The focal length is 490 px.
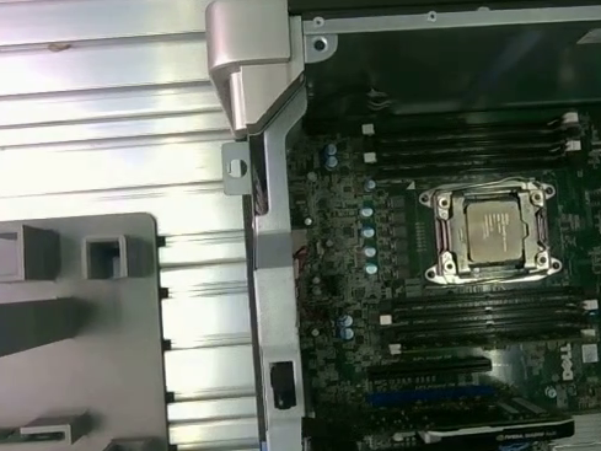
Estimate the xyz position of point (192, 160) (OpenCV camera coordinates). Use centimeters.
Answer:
(-8.3, -5.0, 37.9)

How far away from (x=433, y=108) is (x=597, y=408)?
0.253 meters

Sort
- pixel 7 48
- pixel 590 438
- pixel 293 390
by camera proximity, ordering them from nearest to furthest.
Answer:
pixel 293 390 → pixel 590 438 → pixel 7 48

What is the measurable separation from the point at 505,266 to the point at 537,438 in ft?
0.401

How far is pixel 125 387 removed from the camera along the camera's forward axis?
356 millimetres

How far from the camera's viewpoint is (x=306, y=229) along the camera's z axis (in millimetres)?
357

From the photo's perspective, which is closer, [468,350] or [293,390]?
[293,390]

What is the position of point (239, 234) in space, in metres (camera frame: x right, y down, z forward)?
(-0.047, 0.007, 0.375)

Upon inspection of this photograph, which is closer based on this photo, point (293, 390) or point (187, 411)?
point (293, 390)

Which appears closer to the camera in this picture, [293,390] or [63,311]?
[293,390]

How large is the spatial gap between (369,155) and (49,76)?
0.256m

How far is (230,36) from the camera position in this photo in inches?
8.45

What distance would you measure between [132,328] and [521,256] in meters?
0.292

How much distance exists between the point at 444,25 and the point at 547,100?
0.186 meters

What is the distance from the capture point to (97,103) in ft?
1.254

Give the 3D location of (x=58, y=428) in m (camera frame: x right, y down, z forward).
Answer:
(-0.168, 0.141, 0.327)

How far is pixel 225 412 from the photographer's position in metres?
0.361

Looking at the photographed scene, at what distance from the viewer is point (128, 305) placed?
36.2 cm

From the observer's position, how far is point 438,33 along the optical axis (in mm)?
225

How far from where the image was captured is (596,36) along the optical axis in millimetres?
258

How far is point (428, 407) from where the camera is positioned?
317 millimetres

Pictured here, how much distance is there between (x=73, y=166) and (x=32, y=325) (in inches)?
5.30

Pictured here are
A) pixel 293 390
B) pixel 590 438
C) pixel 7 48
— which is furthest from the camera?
pixel 7 48
